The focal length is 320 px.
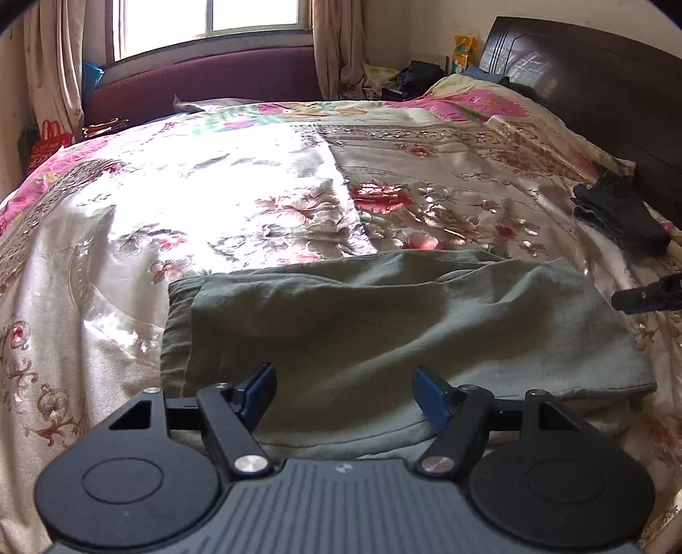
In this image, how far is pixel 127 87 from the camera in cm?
133.6

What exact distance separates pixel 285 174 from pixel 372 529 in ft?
1.66

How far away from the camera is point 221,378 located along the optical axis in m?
0.16

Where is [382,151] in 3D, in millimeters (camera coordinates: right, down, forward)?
(81, -309, 613)

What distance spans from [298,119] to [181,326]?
0.83 metres

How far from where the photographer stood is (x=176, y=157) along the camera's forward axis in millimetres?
547

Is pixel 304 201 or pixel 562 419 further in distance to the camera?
pixel 304 201

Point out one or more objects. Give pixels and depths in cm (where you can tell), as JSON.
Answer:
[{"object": "floral bedspread", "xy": [213, 191], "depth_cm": 42.0}, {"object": "maroon bench", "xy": [204, 85], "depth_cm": 154.8}, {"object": "dark headboard", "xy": [596, 77]}]

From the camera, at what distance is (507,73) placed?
3.502 feet

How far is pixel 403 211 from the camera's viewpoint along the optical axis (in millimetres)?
407

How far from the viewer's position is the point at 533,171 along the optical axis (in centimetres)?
63.3

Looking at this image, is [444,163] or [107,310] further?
[444,163]

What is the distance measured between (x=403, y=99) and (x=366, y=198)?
1.42 m

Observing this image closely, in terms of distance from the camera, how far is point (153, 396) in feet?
0.27

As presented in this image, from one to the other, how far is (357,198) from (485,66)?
1.51 metres

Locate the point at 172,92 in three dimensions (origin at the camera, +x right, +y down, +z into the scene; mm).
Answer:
(-1088, -1310, 1487)

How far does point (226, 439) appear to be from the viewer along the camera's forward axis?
6.8cm
